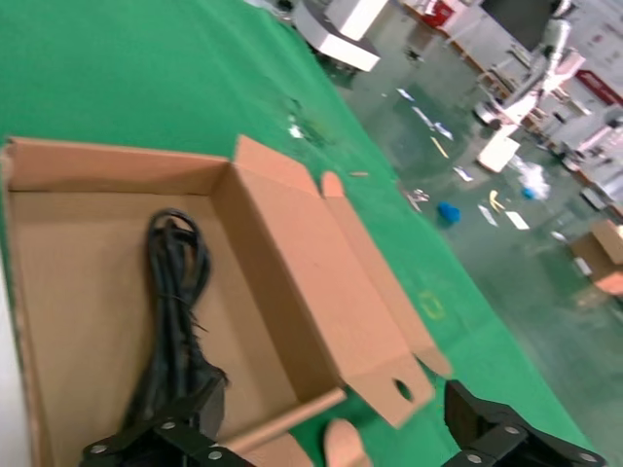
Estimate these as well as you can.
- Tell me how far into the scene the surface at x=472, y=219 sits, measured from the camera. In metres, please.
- 2.916 metres
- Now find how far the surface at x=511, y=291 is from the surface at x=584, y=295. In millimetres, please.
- 1438 millimetres
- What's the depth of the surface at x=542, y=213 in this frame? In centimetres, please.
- 407.2 centimetres
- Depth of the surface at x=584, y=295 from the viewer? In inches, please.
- 135.7 inches
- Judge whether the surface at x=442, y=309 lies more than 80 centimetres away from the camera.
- no
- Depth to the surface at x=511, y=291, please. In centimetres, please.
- 257.6 centimetres
